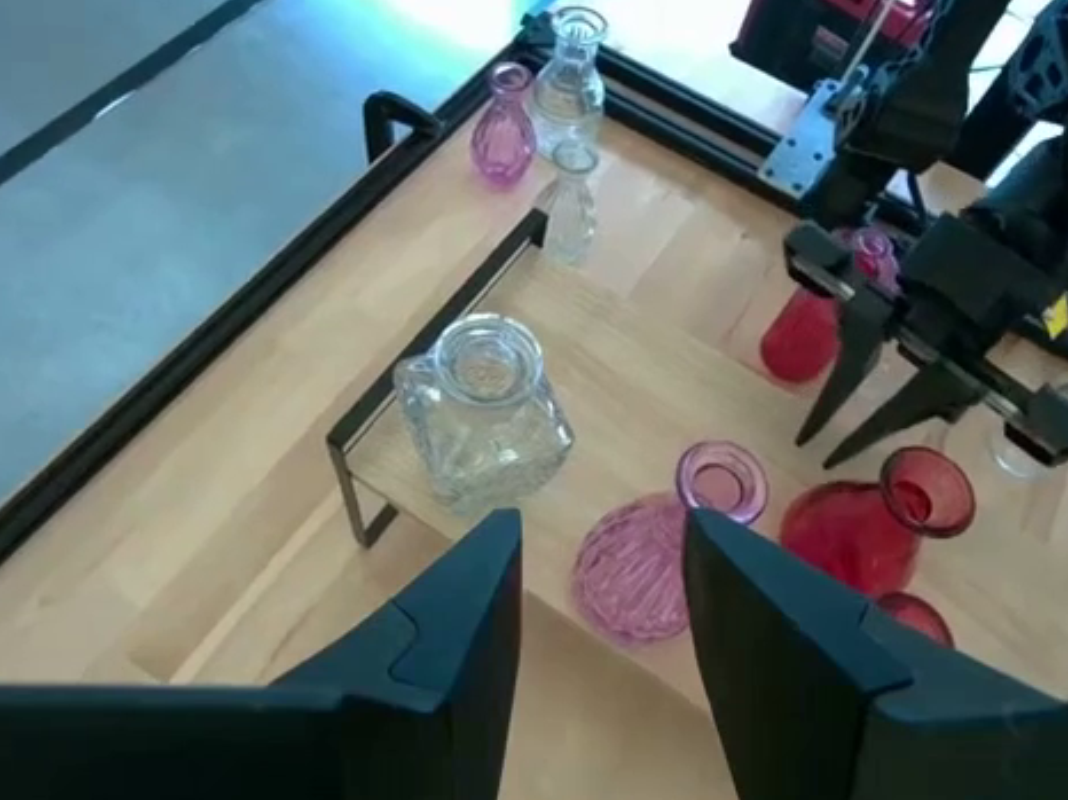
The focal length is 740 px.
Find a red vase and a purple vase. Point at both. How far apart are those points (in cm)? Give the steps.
Red vase: at (858, 526), depth ~ 35.0 cm
Purple vase: at (503, 145), depth ~ 67.9 cm
Difference in the image plane ~ 34.7 cm
Depth difference = 67.9 - 35.0 = 32.9 cm
Total distance = sqrt(difference in the image plane**2 + depth difference**2) = sqrt(34.7**2 + 32.9**2) = 47.8 cm
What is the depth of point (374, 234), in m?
0.664
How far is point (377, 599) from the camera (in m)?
0.518
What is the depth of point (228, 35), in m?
1.895
